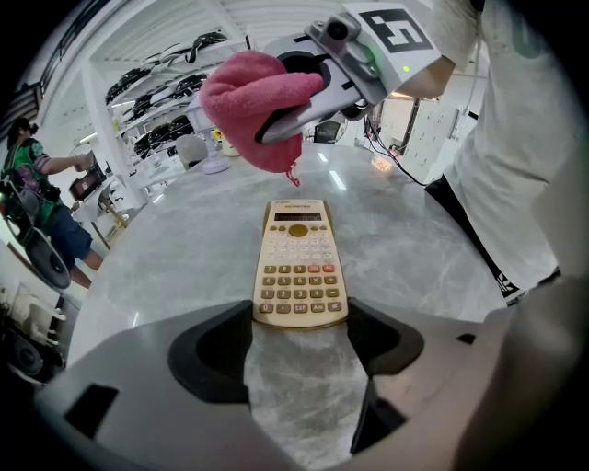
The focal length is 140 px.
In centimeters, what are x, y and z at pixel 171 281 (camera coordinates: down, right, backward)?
(5.5, -14.2, -11.9)

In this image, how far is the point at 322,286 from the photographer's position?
10.8 cm

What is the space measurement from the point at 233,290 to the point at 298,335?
0.237 feet

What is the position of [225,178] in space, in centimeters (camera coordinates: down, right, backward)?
(-12.6, -17.2, -29.2)

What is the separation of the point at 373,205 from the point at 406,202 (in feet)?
0.29

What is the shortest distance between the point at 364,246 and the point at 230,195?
0.777ft

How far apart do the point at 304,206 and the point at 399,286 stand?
0.15 meters

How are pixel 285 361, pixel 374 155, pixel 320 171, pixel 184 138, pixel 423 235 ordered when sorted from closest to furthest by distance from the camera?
pixel 285 361 → pixel 423 235 → pixel 320 171 → pixel 374 155 → pixel 184 138

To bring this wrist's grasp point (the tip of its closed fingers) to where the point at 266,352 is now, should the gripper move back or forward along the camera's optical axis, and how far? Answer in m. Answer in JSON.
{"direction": "back", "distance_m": 0.024}

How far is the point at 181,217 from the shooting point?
195mm

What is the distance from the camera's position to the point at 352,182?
28.1 centimetres

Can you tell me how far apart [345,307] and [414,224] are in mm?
194

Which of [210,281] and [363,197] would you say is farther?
[363,197]

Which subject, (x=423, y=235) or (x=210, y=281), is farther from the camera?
(x=423, y=235)

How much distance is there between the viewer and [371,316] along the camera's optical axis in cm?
6.2

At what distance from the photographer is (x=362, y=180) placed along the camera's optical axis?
0.29 metres

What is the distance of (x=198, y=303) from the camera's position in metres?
0.11

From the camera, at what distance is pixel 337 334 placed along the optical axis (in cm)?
9.6

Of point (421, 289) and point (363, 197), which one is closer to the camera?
point (421, 289)

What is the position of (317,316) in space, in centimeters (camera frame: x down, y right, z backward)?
(6.1, 1.3, -9.1)

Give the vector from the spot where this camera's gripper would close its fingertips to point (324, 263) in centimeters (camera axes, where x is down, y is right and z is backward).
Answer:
(-2.5, 1.5, -1.3)

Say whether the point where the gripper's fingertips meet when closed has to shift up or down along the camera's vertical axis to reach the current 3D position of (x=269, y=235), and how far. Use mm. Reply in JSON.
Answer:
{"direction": "up", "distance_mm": 50}

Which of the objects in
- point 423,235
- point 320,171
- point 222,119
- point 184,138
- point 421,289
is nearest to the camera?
point 222,119

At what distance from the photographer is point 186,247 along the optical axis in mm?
153

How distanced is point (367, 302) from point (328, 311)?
46 millimetres

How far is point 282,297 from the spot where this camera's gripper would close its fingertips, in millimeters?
23

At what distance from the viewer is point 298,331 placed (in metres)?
0.10
